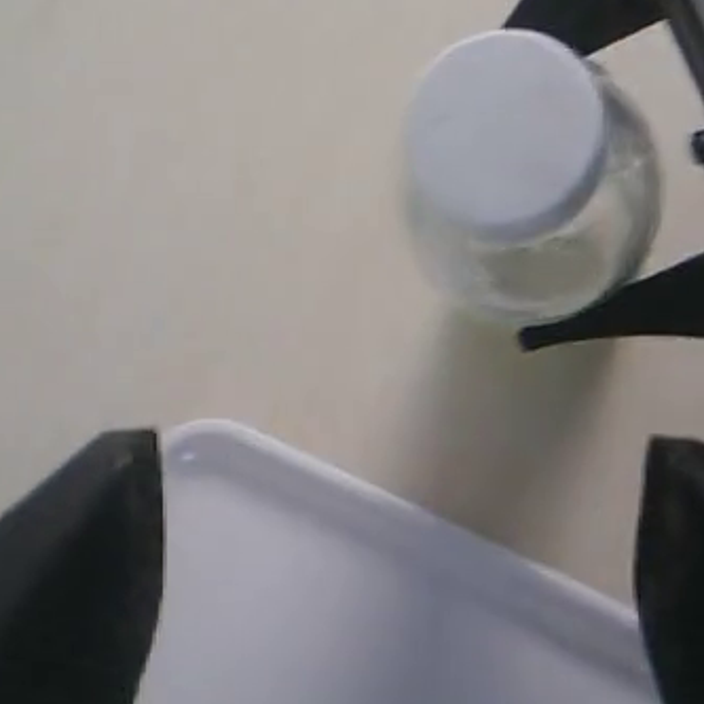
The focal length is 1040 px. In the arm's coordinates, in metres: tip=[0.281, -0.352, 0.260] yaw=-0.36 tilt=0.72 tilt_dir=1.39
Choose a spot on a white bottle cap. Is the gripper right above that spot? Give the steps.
White bottle cap: pixel (510, 134)
Spot straight below the gripper: (519, 582)
Error right in the picture ≈ 0.011 m
Error up in the picture ≈ 0.074 m
Picture right, in the arm's axes = (cos(yaw), sin(yaw)) = (cos(-0.36), sin(-0.36)) = (0.936, -0.352)
Picture up, in the arm's axes = (-sin(yaw), cos(yaw)) = (0.352, 0.936)
Move = error right × picture right + error up × picture up = 0.011 × (0.936, -0.352) + 0.074 × (0.352, 0.936) = (0.036, 0.065) m
Target = tip + move = (0.281, -0.352) + (0.036, 0.065) = (0.317, -0.287) m
Distance to move = √(0.036² + 0.065²) = 0.074 m
Lined up (within 0.02 m)? 0.074 ≥ 0.02, so no
